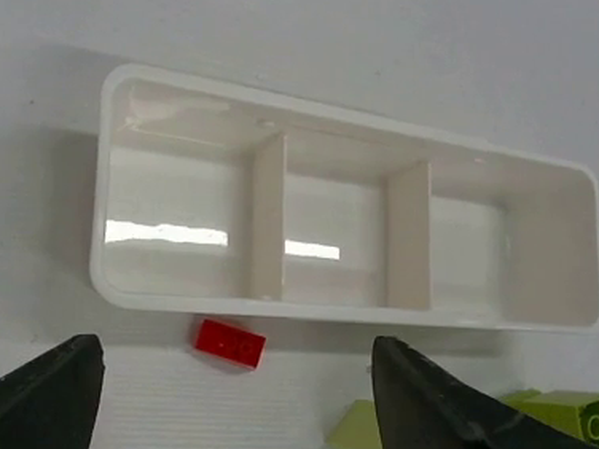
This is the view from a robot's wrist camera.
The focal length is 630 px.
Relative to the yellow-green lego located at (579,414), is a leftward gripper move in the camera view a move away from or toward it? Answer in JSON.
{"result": "away from"}
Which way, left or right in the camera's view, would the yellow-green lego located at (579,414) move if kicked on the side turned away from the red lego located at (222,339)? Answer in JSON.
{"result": "left"}
